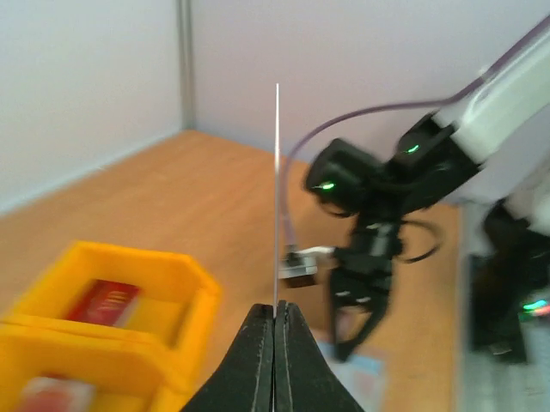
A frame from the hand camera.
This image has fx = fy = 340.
how far away is pixel (523, 360) from the camera in this shot
No need to be exact. Roughly 39 cm from the viewpoint.
So how far away from us is pixel (86, 107) in this picture? No need to be exact. That's 67 cm.
Would you say pixel (282, 324) or pixel (518, 389) is farther from the camera? It's pixel (518, 389).
From this vantage point, how far off is pixel (431, 245)? No need to be exact. The camera is 58 cm from pixel (431, 245).
Estimate the real-world distance between pixel (86, 107) and pixel (518, 389). No need to be exact. Around 81 cm, point to point.
Does pixel (479, 161) appear closer to the camera than pixel (82, 56) in this picture? Answer yes or no. Yes.
